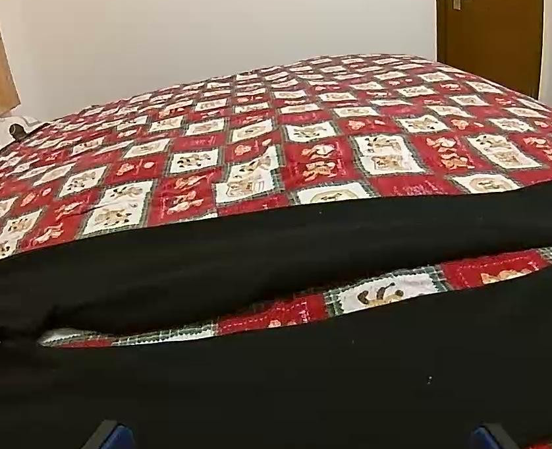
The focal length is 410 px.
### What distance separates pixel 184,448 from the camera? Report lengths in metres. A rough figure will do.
0.20 m.

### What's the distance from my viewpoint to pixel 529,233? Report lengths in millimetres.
Roughly 311 mm.

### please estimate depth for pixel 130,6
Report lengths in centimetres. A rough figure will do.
It's roughly 189 cm from the lens.

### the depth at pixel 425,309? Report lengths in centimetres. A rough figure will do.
Roughly 26 cm.

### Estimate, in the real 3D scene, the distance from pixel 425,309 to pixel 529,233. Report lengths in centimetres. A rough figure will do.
Roughly 14 cm.

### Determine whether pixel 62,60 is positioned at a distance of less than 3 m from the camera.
Yep

